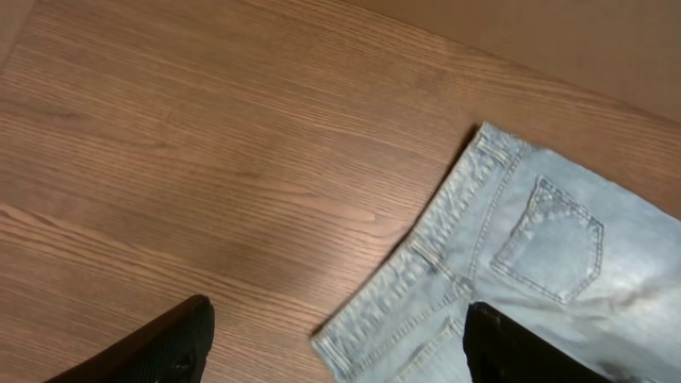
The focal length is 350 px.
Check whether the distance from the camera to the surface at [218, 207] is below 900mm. yes
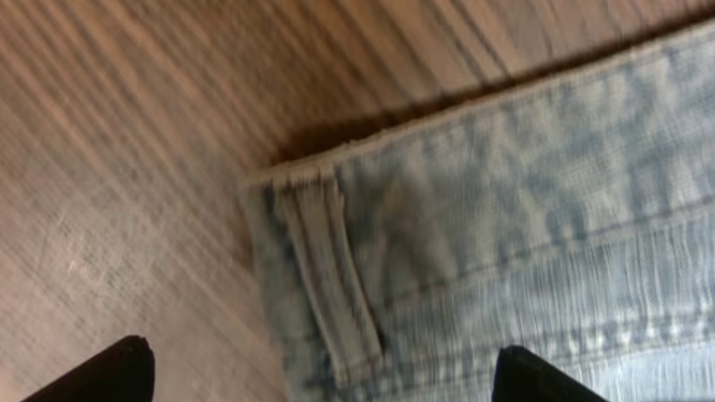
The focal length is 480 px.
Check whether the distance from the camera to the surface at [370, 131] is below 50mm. no
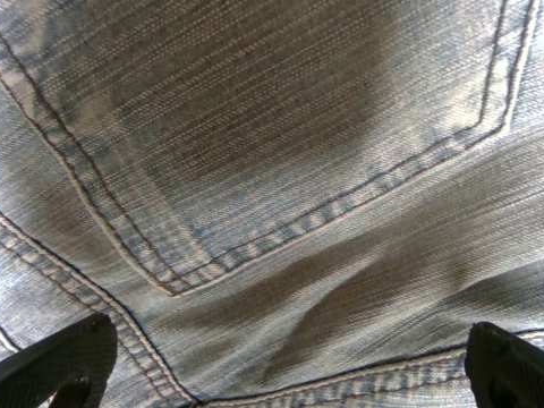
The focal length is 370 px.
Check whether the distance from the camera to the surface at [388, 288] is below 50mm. no
